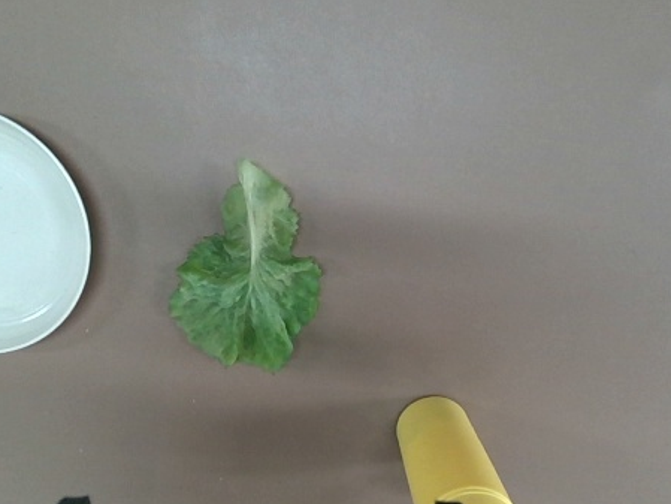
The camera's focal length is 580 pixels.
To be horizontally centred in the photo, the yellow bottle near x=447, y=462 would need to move left.
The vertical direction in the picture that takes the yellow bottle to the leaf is up.
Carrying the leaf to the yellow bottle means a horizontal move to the right in the frame.
